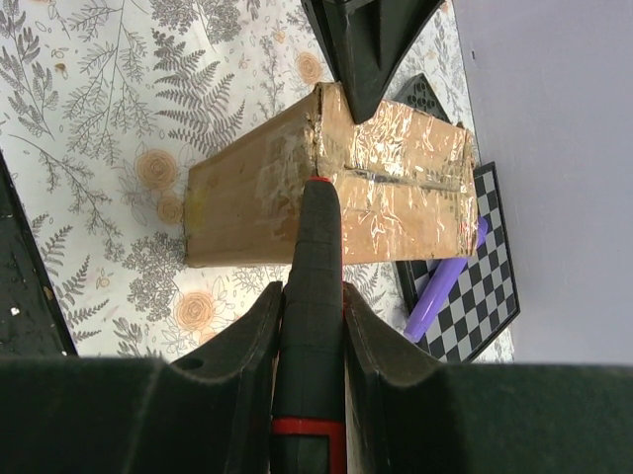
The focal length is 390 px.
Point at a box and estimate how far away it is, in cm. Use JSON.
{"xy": [399, 168], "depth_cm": 27.1}
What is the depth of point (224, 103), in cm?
42.0
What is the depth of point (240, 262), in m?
0.31
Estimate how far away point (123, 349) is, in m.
0.36
